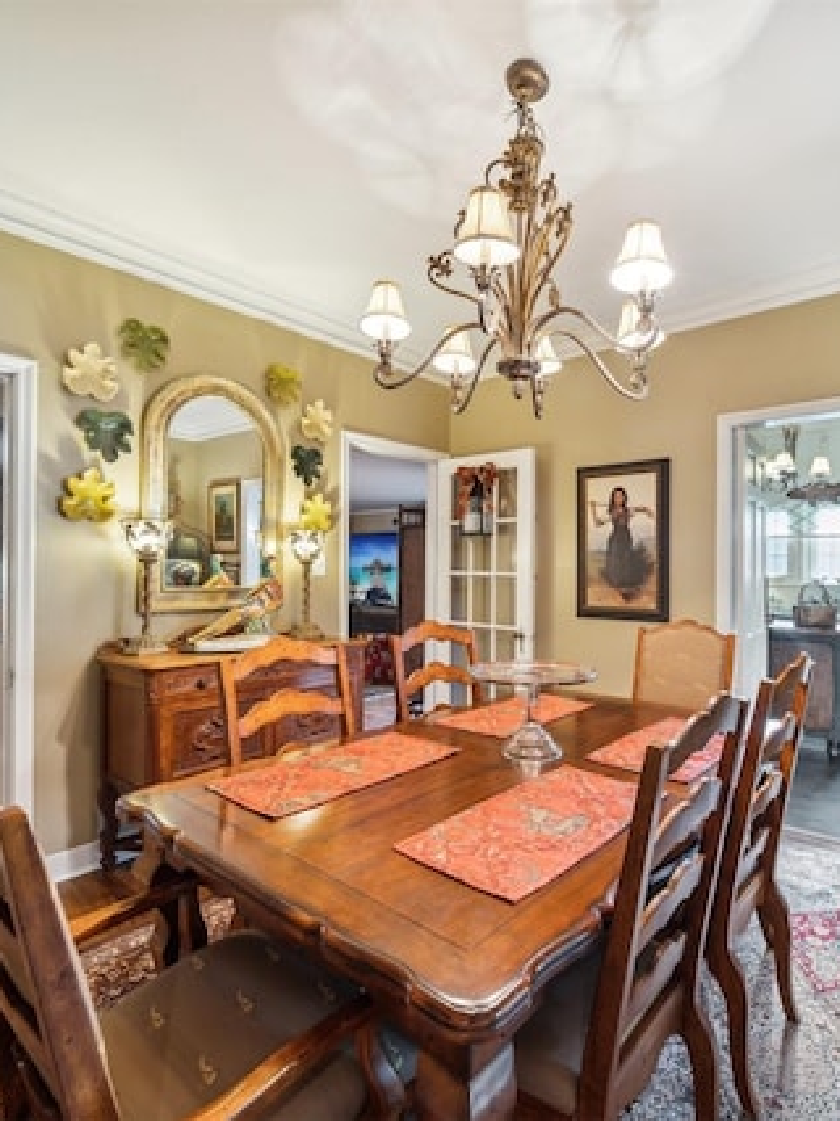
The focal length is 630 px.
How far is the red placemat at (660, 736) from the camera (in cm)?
182.3
